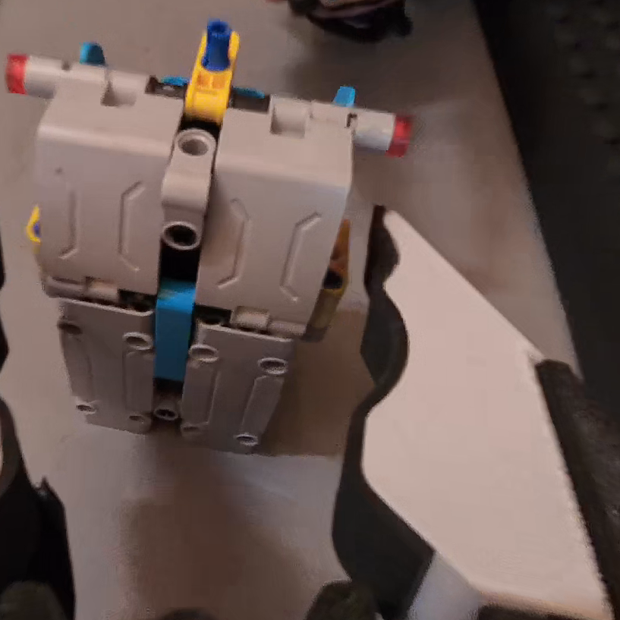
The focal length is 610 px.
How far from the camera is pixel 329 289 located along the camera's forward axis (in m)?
0.134

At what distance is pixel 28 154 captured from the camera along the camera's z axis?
9.19 inches

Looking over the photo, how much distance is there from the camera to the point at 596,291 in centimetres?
24.5

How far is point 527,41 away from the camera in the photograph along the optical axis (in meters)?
0.318

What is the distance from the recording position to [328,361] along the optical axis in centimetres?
21.9
